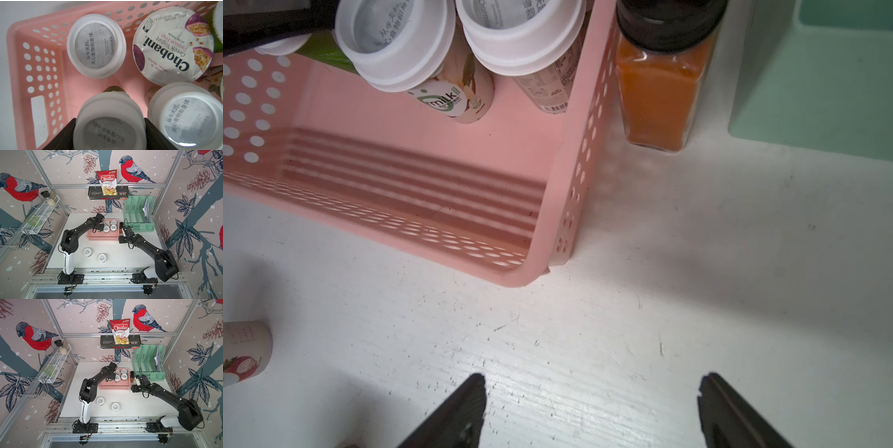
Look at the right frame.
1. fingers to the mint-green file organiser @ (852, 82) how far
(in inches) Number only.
6.5
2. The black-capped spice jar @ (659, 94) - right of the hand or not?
yes
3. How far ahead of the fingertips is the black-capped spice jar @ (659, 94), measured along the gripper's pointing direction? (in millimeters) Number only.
86
